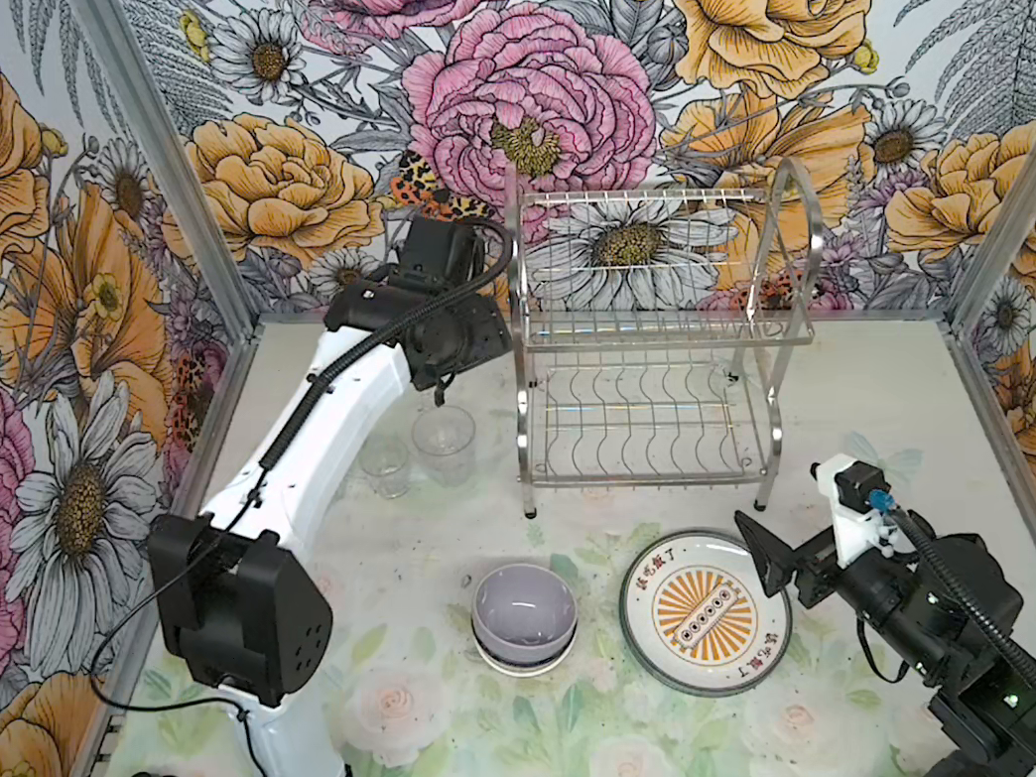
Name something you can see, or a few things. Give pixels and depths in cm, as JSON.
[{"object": "lavender bowl", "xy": [524, 613], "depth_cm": 86.6}, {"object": "green rimmed white plate", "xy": [756, 679], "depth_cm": 83.7}, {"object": "pink patterned bowl", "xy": [539, 669], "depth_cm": 81.2}, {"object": "chrome two-tier dish rack", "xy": [666, 320], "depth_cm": 129.7}]
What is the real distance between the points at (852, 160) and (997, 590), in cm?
71.7
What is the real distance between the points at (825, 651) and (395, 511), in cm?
57.7
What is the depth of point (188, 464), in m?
1.114
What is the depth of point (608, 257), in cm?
120.7
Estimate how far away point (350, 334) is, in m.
0.581
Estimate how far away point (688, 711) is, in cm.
84.7
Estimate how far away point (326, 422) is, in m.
0.532
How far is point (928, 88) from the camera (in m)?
0.994
